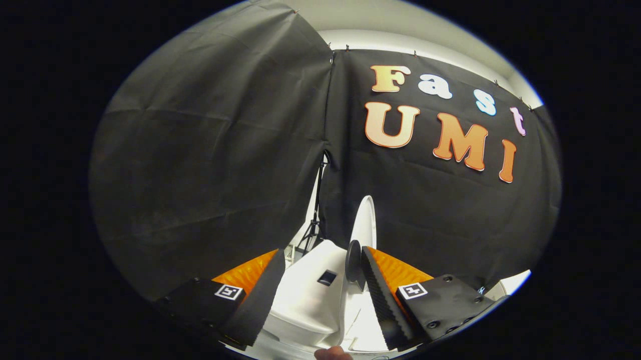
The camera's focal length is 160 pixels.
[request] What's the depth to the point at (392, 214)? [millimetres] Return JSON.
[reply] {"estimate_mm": 1165}
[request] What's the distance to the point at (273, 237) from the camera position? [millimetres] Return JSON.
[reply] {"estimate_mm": 1127}
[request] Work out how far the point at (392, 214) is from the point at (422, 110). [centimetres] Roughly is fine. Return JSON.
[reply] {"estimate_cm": 94}
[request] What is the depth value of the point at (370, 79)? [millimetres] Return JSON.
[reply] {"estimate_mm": 1034}
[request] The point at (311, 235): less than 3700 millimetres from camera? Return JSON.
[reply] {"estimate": true}
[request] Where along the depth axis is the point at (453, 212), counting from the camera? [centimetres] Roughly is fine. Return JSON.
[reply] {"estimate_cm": 89}
